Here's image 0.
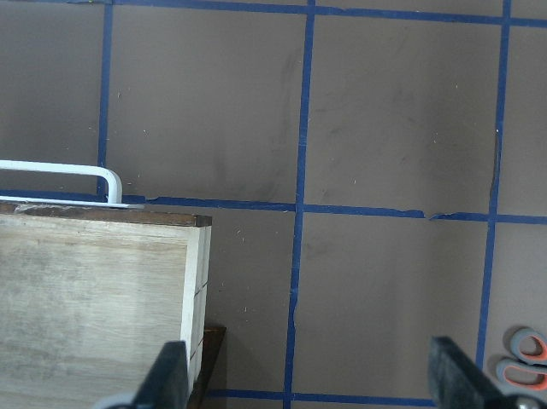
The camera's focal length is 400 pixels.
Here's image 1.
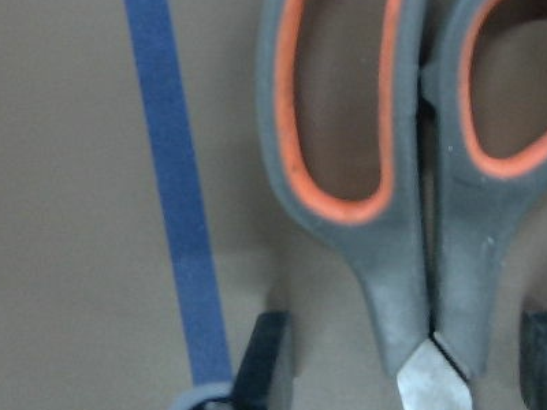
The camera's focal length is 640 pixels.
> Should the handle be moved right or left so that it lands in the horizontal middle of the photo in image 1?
Left.
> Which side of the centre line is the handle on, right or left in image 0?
Left.
